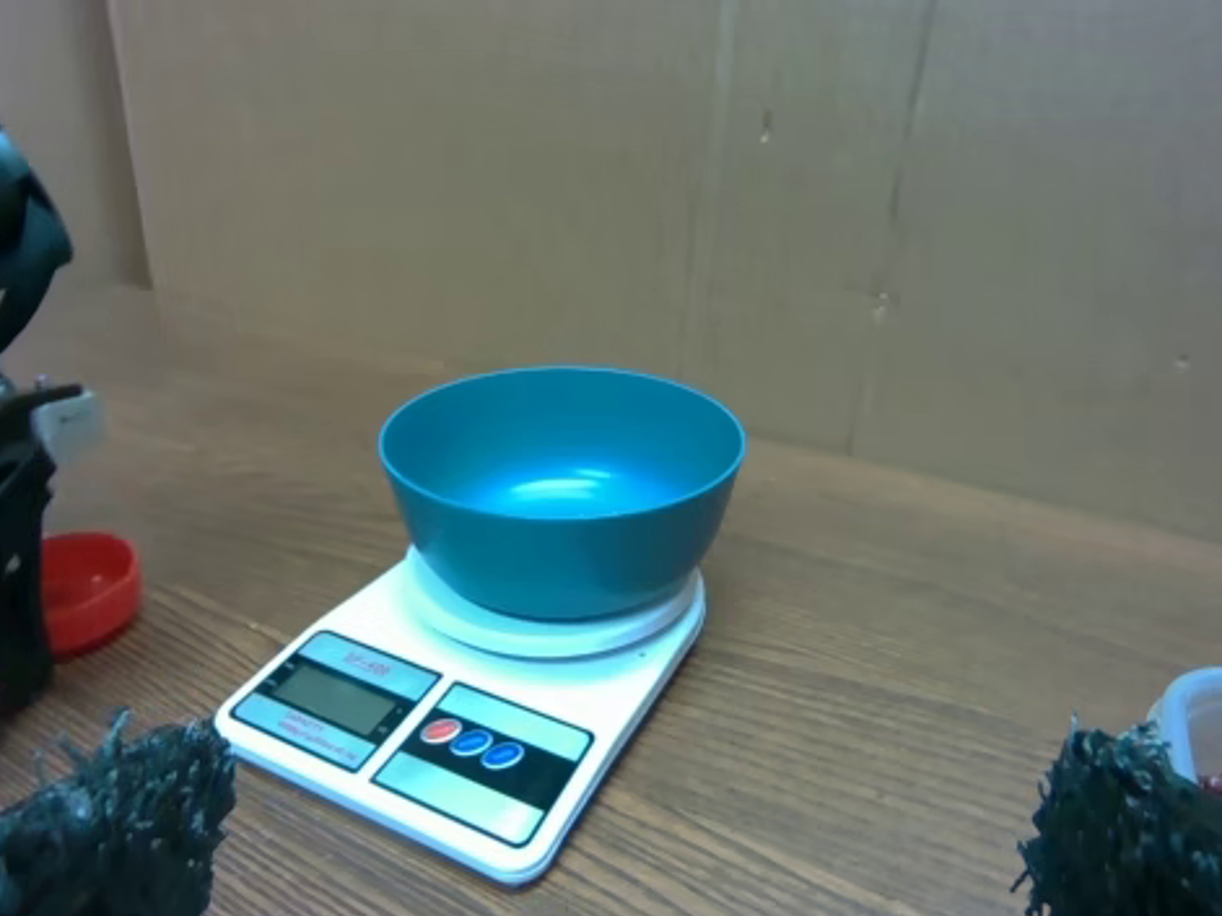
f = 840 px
If the robot picked up the display, it would carry it to the round blue bowl at [561, 465] by moving it to the right in the frame.
The vertical direction in the picture that takes the display to the round blue bowl at [561, 465] is up.
the on-screen vertical direction for getting the scale at [439, 712] to the round blue bowl at [561, 465] is up
